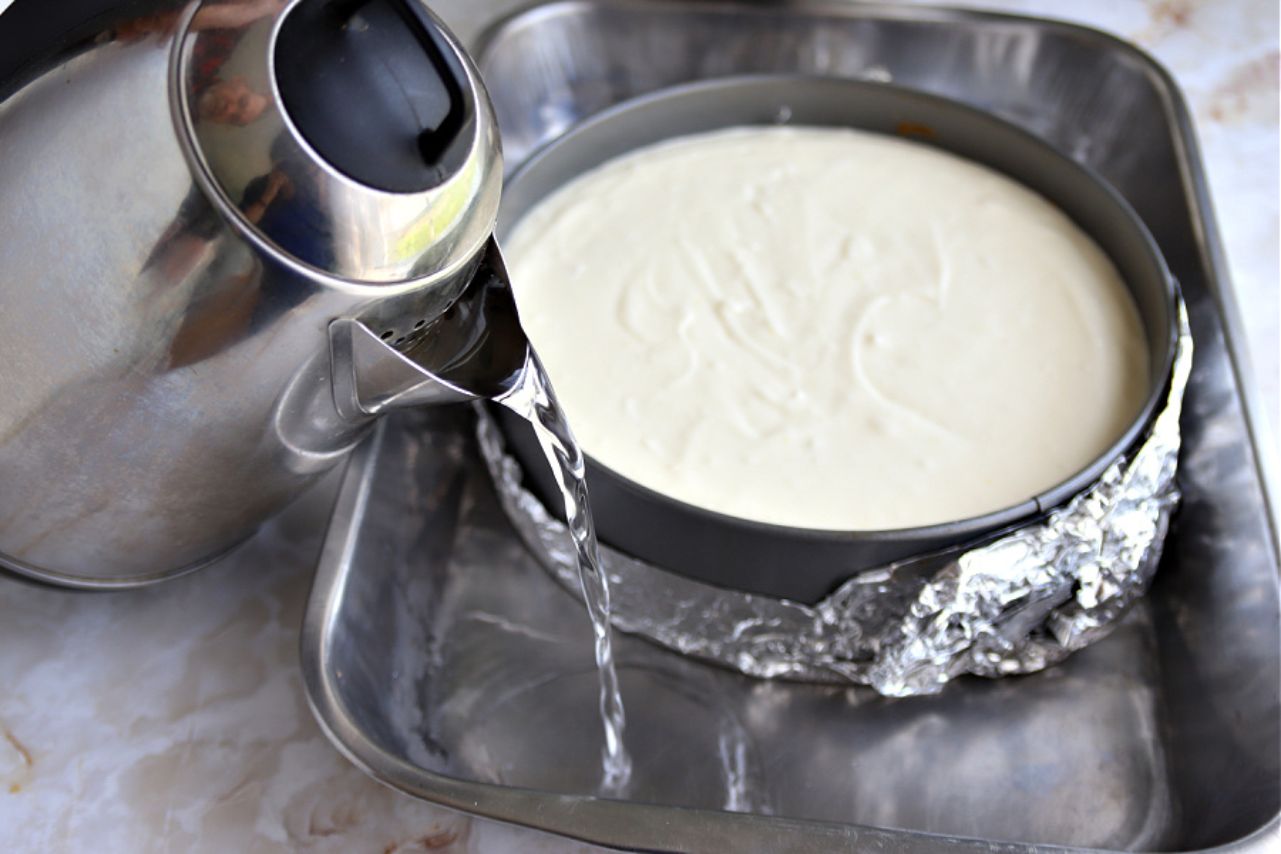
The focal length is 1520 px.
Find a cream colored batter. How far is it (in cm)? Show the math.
Location: (824, 328)
Opposite edges: (517, 282), (1143, 373)
Span in pixels = sqrt((1143 - 517)^2 + (373 - 282)^2) = 633 px
Physical span ≈ 21.7 cm
Distance = focal length * physical span / span in pixels = 1520 * 21.7 / 633 = 52.1 cm
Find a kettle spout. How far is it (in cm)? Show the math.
Location: (436, 353)
Opposite edges: (333, 392), (518, 320)
Span in pixels = sqrt((518 - 333)^2 + (392 - 320)^2) = 199 px
Physical span ≈ 5.4 cm
Distance = focal length * physical span / span in pixels = 1520 * 5.4 / 199 = 41.2 cm
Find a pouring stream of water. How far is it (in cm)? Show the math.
Location: (588, 554)
Opposite edges: (533, 353), (622, 793)
Span in pixels = sqrt((622 - 533)^2 + (793 - 353)^2) = 449 px
Physical span ≈ 13.3 cm
Distance = focal length * physical span / span in pixels = 1520 * 13.3 / 449 = 45.0 cm
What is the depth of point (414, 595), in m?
0.49
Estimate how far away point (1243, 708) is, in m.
0.46
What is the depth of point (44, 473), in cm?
39.8
